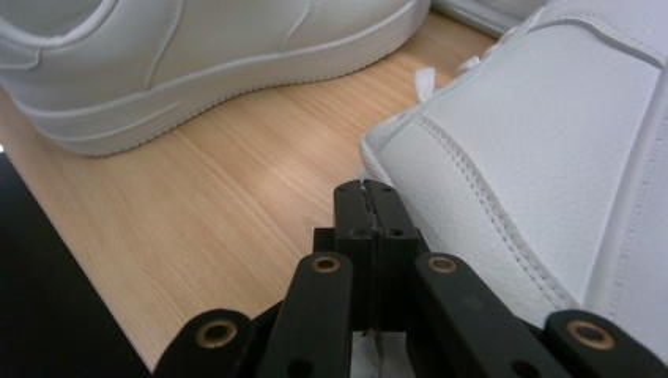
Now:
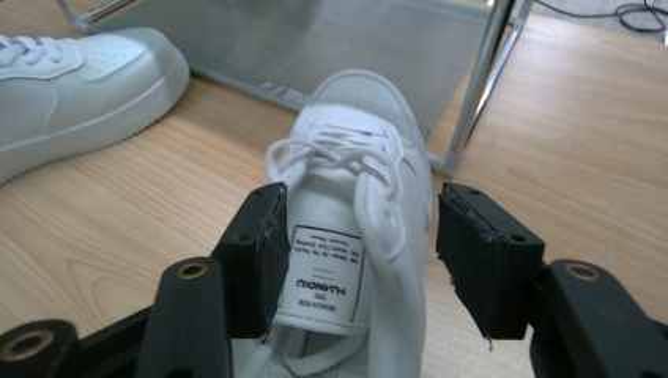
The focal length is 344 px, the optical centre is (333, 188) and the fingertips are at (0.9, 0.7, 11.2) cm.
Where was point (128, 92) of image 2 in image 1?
[378, 11]
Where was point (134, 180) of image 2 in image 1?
[367, 127]
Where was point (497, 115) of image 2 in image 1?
out of view
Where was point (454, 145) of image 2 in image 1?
out of view
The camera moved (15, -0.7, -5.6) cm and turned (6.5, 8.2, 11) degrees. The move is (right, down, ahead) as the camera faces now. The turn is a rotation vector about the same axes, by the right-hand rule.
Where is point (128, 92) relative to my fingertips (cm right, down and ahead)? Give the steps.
Match in image 1: (378, 11)
Lens distortion: small
Without the rotation = (378, 11) rotated by (-6.5, -8.2, -11) degrees = (299, 58)
Parallax in x = 299 − 128 = 171 px
Pixels from centre = 299 − 333 = -34 px
Depth = (focal length × move right − pixels from centre × move ahead) ÷ parallax = (344 × 15 − (-34) × (-5.6)) ÷ 171 = (5160 − 190.4) ÷ 171 = 4969.6 ÷ 171 = 29.1 cm
Right of the camera ≈ -17.5 cm
Down from the camera ≈ -8.2 cm
From the fingertips = (right, down, depth) − fingertips = (-17.5, -8.2, 29.1) − (0.9, 0.7, 11.2) = (-18.4, -8.9, 17.9) cm
If I closed now, would that point be between the fingertips? no
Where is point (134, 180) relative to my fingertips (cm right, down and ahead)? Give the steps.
Match in image 1: (367, 127)
Lens distortion: small
Without the rotation = (367, 127) rotated by (-6.5, -8.2, -11) degrees = (309, 166)
Parallax in x = 309 − 134 = 175 px
Pixels from centre = 309 − 333 = -24 px
Depth = (focal length × move right − pixels from centre × move ahead) ÷ parallax = (344 × 15 − (-24) × (-5.6)) ÷ 175 = (5160 − 134.4) ÷ 175 = 5025.6 ÷ 175 = 28.7 cm
Right of the camera = (x − centre x) × depth ÷ focal length = (134 − 333) × 28.7 ÷ 344 = -16.6 cm
Down from the camera = (y − centre y) × depth ÷ focal length = (180 − 188) × 28.7 ÷ 344 = -0.7 cm
From the fingertips = (right, down, depth) − fingertips = (-16.6, -0.7, 28.7) − (0.9, 0.7, 11.2) = (-17.5, -1.4, 17.5) cm
If I closed now, would that point be between the fingertips? no
